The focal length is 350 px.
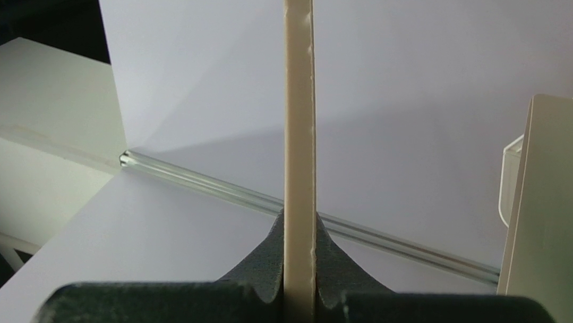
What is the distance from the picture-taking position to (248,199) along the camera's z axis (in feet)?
2.79

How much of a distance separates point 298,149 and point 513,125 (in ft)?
2.01

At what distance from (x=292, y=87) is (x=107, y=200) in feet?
2.80

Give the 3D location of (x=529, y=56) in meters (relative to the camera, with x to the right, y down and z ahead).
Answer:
(0.357, -0.154, 0.489)

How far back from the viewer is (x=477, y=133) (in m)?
0.59

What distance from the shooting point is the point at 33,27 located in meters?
1.95

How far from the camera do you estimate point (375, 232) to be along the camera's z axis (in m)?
0.82

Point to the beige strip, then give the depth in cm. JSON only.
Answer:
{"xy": [298, 94], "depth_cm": 8.2}

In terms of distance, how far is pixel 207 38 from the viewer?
63.9cm

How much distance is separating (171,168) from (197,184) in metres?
0.08

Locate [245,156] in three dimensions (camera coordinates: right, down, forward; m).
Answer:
(-0.093, -0.011, 0.800)

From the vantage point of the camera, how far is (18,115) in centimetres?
139.2

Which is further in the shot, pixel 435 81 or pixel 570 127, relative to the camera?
pixel 435 81

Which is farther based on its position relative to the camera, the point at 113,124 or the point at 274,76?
the point at 113,124

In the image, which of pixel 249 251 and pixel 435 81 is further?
pixel 249 251

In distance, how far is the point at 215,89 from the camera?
0.71 metres

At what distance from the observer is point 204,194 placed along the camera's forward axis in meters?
0.86

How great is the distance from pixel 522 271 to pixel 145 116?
79.0 centimetres
